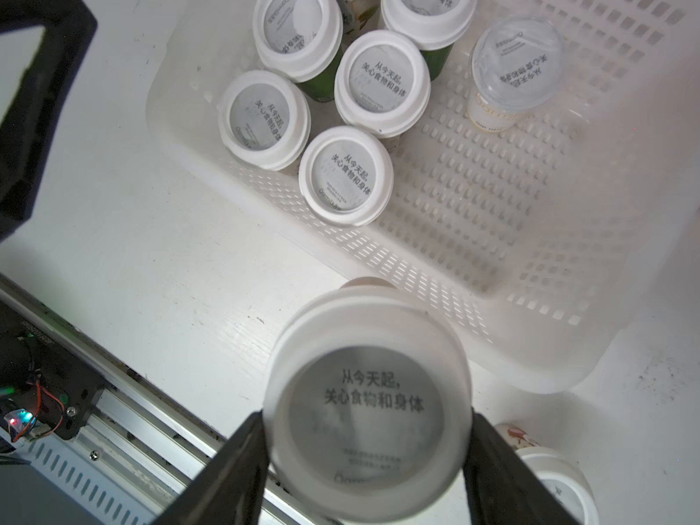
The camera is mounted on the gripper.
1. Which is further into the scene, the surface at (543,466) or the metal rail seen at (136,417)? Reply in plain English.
The metal rail seen at (136,417), I'd say.
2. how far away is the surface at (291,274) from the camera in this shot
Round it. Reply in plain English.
Somewhere near 31 centimetres.
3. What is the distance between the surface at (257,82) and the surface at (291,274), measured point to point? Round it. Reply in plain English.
approx 16 centimetres
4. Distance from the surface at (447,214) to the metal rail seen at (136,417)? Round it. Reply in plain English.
Straight line: 38 centimetres.
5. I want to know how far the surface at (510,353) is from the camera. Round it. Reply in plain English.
That's 19 centimetres.
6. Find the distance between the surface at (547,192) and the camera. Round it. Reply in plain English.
27 centimetres, roughly.
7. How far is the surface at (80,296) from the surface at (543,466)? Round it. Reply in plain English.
About 47 centimetres, straight-line.
